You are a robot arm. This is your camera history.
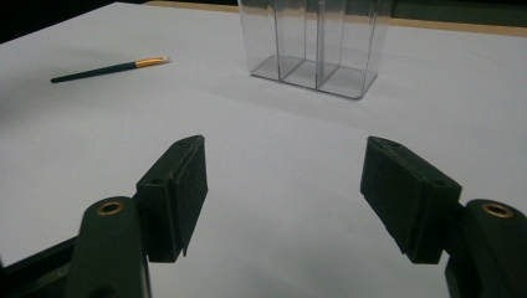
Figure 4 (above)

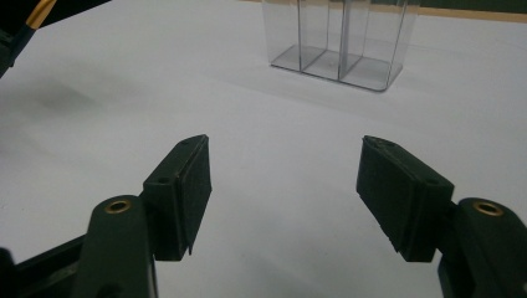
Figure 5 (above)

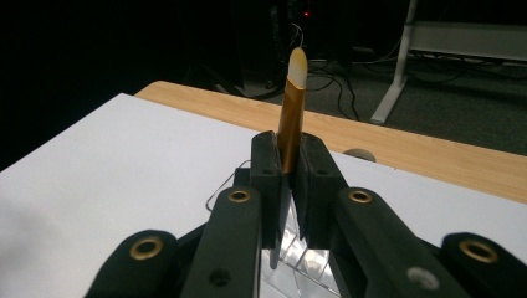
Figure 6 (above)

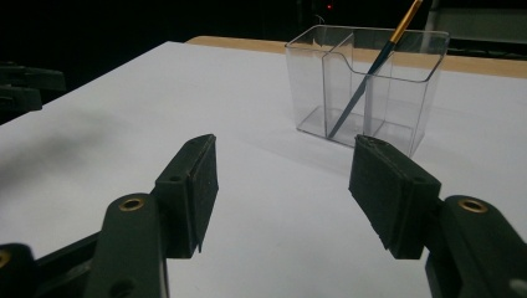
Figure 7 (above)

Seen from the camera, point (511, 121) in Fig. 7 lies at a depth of 27.0 centimetres.
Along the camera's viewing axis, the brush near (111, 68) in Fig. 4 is 34.4 centimetres out.
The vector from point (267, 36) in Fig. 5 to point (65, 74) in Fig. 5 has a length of 27.1 centimetres.
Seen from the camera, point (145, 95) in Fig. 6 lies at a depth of 63.2 centimetres.
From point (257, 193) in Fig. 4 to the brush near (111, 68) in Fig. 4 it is 28.3 centimetres.
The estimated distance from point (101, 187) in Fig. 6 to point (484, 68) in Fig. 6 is 205.2 centimetres.
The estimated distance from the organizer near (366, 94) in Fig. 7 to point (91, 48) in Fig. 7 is 125.8 centimetres.
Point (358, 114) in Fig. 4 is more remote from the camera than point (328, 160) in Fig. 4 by 3.5 centimetres.
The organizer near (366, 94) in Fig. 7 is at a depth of 23.0 centimetres.
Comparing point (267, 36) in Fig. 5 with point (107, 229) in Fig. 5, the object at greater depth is point (267, 36) in Fig. 5.
